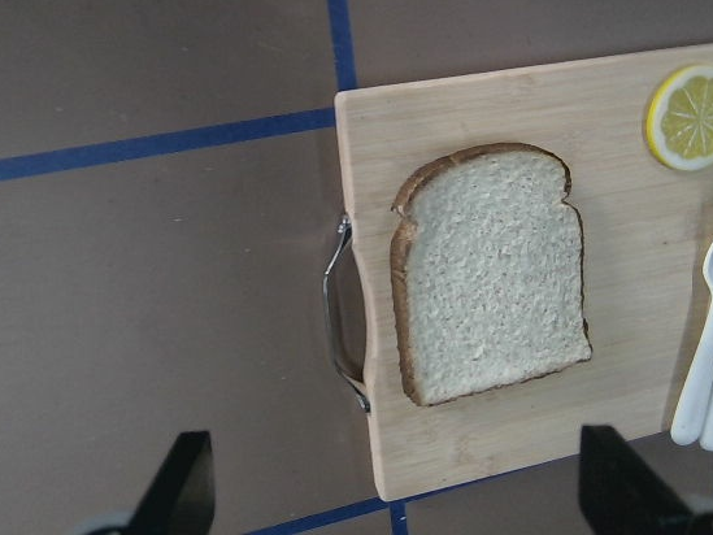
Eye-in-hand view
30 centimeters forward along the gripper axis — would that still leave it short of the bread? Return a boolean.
False
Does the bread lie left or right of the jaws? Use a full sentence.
To center on the bread, the arm must translate right.
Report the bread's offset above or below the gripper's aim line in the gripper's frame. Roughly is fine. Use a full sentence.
To bring the jaws onto the bread vertically in the wrist view, the gripper should travel 3 centimeters up.
